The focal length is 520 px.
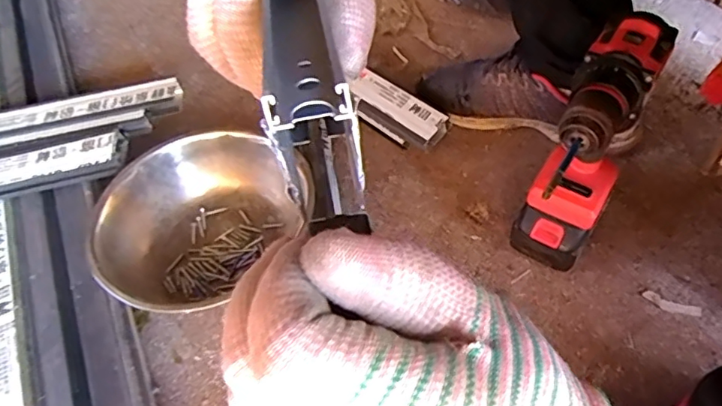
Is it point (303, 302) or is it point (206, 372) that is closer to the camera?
point (303, 302)

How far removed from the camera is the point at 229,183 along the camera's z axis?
0.645 meters

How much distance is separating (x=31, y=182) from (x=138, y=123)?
13.3 cm

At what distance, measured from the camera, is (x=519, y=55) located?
2.107ft

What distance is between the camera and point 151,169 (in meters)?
0.616

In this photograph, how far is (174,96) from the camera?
65.0 centimetres

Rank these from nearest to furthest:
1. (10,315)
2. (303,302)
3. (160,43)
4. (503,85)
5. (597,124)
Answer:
(303,302)
(597,124)
(10,315)
(503,85)
(160,43)

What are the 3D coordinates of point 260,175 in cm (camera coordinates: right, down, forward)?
(-12.0, -3.2, 63.2)

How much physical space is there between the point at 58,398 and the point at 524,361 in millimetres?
471

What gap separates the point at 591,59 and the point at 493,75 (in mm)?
264

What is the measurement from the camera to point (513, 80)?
25.23 inches

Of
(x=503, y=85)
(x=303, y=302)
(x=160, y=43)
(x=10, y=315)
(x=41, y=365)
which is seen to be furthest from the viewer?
(x=160, y=43)

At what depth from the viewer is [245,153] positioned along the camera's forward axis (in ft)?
2.065

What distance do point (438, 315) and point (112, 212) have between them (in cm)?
52.3

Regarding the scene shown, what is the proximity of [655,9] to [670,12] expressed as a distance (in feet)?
0.093

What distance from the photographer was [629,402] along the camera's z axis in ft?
1.575

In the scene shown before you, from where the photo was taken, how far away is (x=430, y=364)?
0.133m

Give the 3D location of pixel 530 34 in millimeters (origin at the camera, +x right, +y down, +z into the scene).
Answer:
(188, -186, 577)

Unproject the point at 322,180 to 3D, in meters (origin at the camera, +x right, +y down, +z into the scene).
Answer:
(-0.045, -0.026, 0.612)

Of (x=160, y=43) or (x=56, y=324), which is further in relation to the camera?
(x=160, y=43)

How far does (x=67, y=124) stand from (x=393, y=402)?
0.647 m

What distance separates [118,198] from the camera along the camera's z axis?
0.590m

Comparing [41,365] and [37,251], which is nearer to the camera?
[41,365]
